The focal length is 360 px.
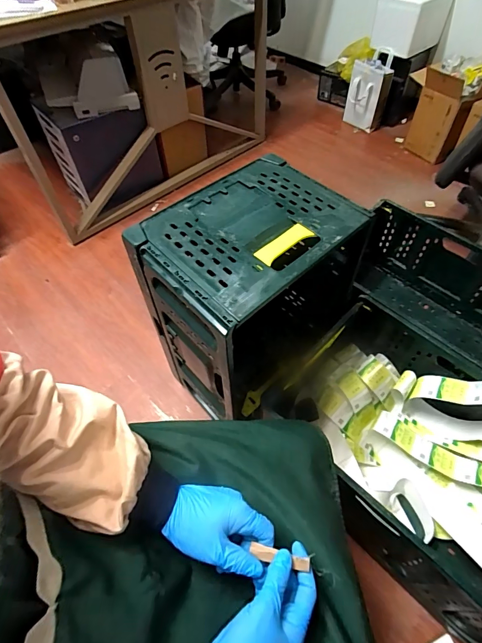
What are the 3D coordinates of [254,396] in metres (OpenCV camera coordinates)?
(0.041, 0.208, 1.084)

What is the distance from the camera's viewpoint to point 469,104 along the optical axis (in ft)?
4.623

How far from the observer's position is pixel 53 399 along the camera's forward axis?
409 mm

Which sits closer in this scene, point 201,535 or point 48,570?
point 48,570

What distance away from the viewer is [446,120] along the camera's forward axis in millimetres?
1522

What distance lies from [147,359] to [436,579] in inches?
34.10

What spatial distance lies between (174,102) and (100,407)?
1318 mm

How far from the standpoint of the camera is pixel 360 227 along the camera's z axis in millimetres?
641

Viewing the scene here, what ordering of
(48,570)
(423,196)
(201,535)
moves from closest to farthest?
(48,570), (201,535), (423,196)

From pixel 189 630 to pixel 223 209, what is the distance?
0.611m

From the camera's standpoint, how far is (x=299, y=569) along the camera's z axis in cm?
43.8

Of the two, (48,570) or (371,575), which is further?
(371,575)

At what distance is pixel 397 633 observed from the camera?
2.657ft

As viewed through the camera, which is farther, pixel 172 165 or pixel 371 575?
pixel 172 165

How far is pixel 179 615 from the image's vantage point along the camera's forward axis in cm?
42.8

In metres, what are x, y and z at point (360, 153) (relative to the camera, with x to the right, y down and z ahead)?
(0.607, -0.856, 1.722)

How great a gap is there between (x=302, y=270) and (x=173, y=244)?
230 mm

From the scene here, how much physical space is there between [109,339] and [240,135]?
3.903 ft

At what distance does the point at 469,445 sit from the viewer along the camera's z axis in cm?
88.0

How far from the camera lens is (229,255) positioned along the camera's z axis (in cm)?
61.9

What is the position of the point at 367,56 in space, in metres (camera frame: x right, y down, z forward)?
(0.642, -1.352, 1.673)

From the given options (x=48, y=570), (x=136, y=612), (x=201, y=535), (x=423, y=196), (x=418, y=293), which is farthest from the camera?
(x=423, y=196)

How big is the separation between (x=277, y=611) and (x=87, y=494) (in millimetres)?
223
